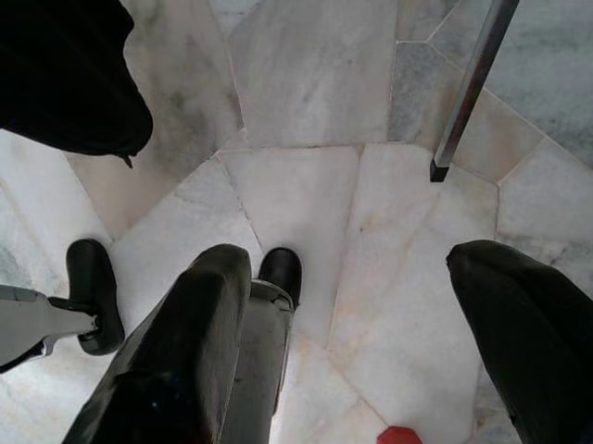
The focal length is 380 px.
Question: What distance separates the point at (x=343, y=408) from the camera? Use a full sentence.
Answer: Along the camera's viewing axis, the point at (x=343, y=408) is 62.4cm out.

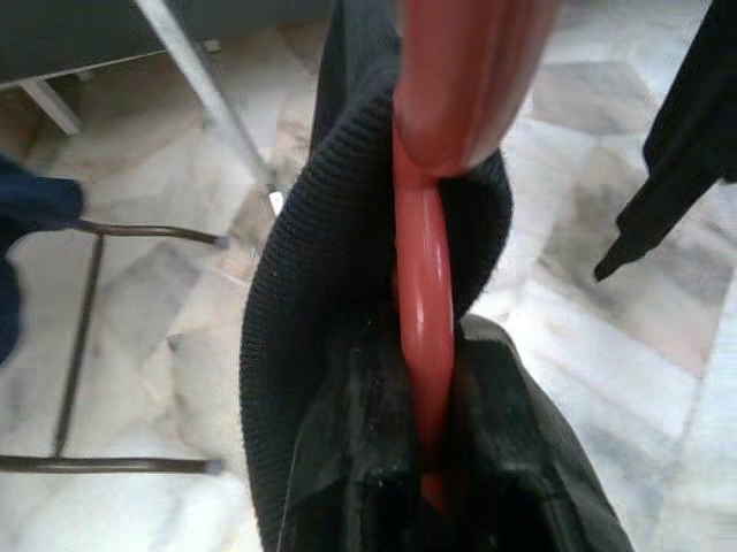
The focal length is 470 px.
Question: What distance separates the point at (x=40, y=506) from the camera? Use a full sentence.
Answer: Along the camera's viewing axis, the point at (x=40, y=506) is 77.1cm out.

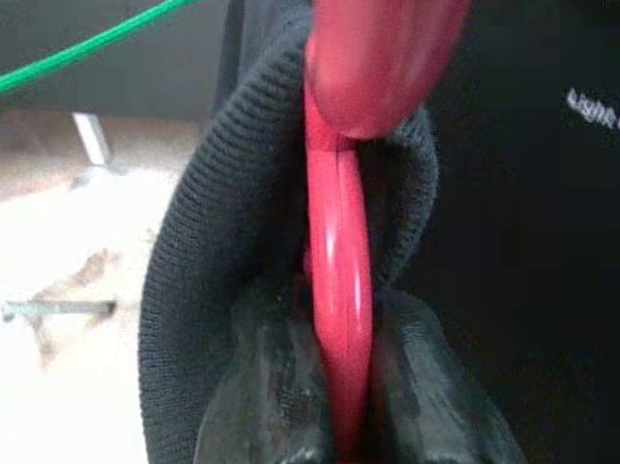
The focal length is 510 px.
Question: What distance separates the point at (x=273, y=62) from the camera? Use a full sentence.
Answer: Along the camera's viewing axis, the point at (x=273, y=62) is 6.9cm out.

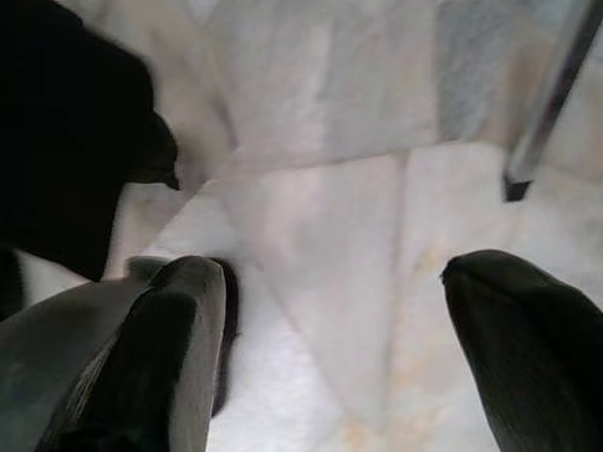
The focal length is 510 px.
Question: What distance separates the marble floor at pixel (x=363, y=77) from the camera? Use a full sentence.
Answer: Along the camera's viewing axis, the marble floor at pixel (x=363, y=77) is 60.8cm out.

